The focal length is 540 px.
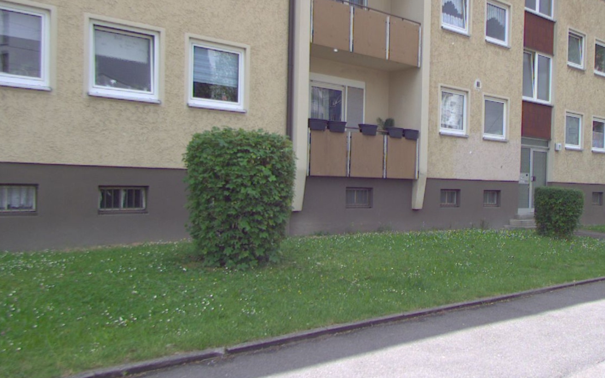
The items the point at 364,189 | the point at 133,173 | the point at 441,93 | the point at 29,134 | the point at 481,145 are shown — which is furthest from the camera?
the point at 481,145

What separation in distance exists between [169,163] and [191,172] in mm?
2808

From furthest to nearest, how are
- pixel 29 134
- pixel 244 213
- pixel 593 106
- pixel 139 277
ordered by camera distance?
1. pixel 593 106
2. pixel 29 134
3. pixel 244 213
4. pixel 139 277

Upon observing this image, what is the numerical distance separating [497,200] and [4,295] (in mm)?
13565

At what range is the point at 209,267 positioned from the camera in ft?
23.2

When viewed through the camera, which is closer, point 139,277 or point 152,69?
point 139,277

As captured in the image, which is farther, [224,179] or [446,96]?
[446,96]

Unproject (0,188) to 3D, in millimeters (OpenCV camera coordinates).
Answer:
(-4692, -13, 8931)

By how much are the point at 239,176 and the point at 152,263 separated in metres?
1.55

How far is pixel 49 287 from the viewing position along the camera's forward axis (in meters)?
6.02

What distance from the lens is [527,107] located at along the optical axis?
16702 millimetres

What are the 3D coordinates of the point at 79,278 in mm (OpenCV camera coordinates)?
(-2506, 978, 6380)

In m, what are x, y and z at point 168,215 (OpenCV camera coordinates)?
(-2.44, 0.47, 10.22)

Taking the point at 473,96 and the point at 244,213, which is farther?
the point at 473,96

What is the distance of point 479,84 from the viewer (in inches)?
595

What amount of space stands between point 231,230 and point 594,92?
54.9 ft

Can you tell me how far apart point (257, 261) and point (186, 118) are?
3.87 m

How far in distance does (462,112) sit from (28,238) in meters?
11.2

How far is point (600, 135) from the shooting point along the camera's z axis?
19.5 metres

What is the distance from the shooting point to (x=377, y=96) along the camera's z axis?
14.3 meters

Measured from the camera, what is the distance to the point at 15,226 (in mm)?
8880

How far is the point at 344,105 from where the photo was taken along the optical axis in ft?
45.1

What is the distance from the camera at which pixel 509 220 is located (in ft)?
52.9
